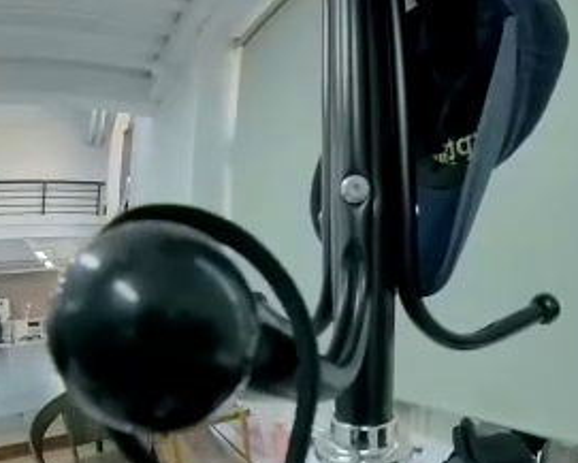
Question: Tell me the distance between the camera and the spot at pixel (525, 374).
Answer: The scene depth at the spot at pixel (525, 374) is 0.522 m.

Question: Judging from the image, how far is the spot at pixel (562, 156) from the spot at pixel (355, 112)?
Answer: The distance of the spot at pixel (562, 156) from the spot at pixel (355, 112) is about 0.675 m.

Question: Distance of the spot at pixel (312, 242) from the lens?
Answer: The camera is separated from the spot at pixel (312, 242) by 1.166 m.

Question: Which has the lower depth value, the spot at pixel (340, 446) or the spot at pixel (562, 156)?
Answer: Between the spot at pixel (340, 446) and the spot at pixel (562, 156), the lens is nearest to the spot at pixel (340, 446).

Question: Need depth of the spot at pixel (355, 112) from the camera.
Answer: As far as I can tell, the spot at pixel (355, 112) is 0.144 m from the camera.

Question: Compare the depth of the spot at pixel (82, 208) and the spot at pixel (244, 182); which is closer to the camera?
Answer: The nearer to the camera, of the spot at pixel (82, 208) and the spot at pixel (244, 182), is the spot at pixel (244, 182).

